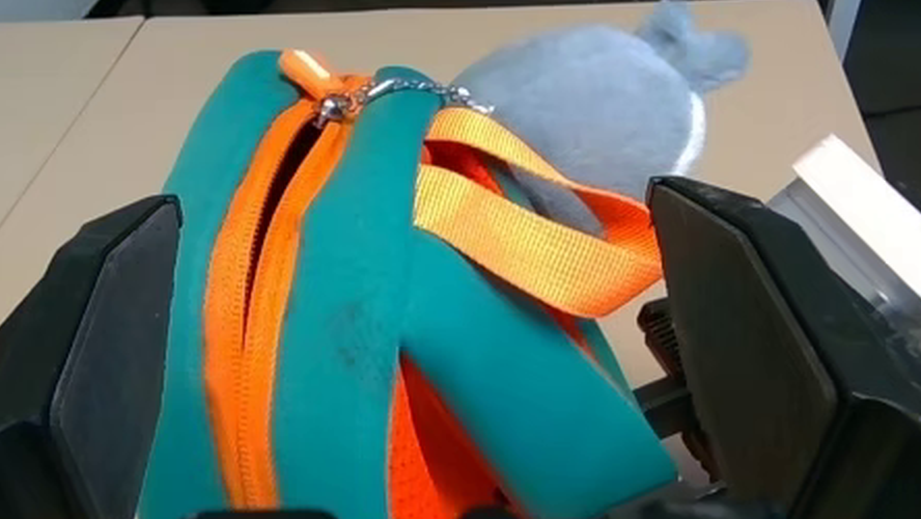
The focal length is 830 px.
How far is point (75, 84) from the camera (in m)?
0.727
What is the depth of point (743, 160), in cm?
56.0
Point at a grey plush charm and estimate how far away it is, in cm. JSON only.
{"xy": [600, 98], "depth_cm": 25.8}
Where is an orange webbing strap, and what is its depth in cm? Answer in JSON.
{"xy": [588, 275], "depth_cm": 20.8}
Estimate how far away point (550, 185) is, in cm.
22.7
